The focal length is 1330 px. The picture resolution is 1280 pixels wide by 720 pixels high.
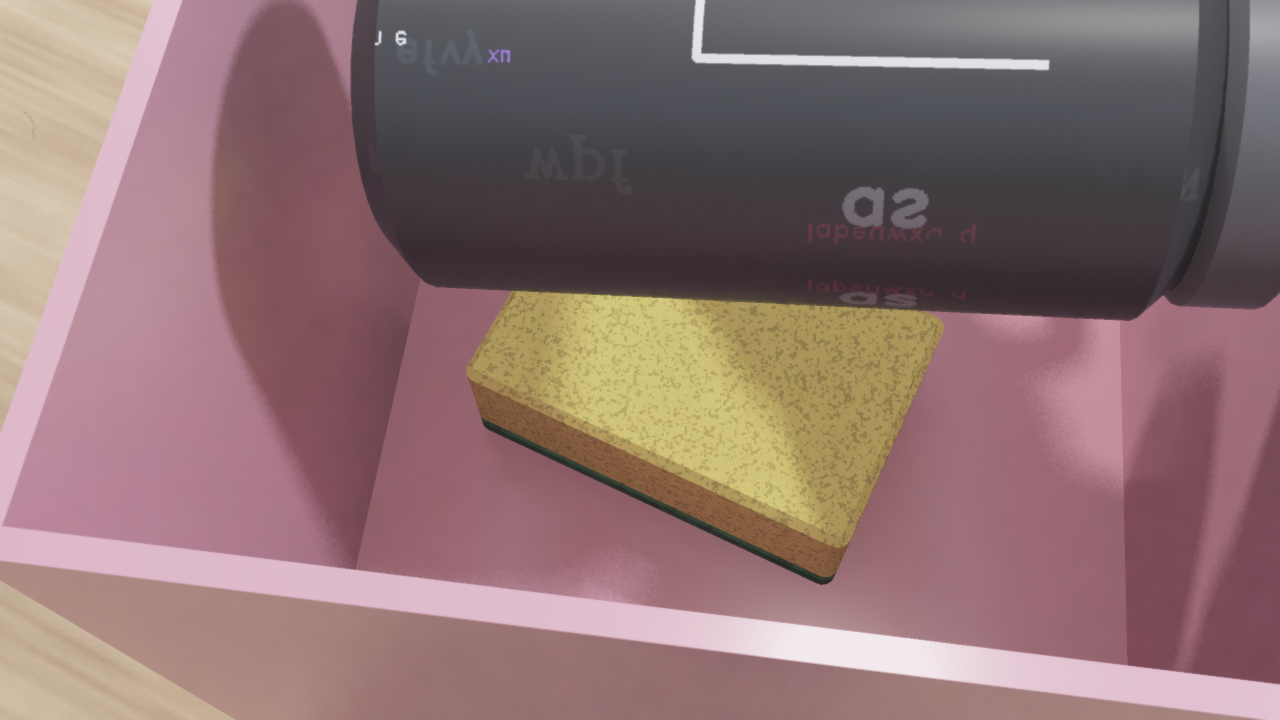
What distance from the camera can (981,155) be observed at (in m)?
0.179

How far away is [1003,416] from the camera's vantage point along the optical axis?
35.0 centimetres

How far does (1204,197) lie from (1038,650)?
17.2cm

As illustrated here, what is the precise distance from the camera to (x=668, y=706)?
0.642 feet

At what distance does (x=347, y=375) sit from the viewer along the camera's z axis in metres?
0.310

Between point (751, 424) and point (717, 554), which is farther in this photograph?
point (717, 554)

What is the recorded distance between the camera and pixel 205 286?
222mm

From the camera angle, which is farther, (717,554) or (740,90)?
(717,554)

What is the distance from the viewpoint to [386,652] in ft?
0.611

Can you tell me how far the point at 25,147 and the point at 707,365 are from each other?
222 mm

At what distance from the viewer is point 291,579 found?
0.163 m

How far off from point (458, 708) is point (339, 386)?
10.4 cm

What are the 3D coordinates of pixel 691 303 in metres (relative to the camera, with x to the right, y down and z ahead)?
(0.012, -0.014, 0.322)

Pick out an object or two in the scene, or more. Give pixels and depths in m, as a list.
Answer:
- sponge [712,407]: 0.311 m

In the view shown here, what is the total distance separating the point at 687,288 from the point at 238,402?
0.090 m

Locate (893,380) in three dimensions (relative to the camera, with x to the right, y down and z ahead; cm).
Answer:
(6.0, 0.5, 31.3)

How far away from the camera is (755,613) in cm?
32.9

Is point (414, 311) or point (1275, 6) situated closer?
point (1275, 6)
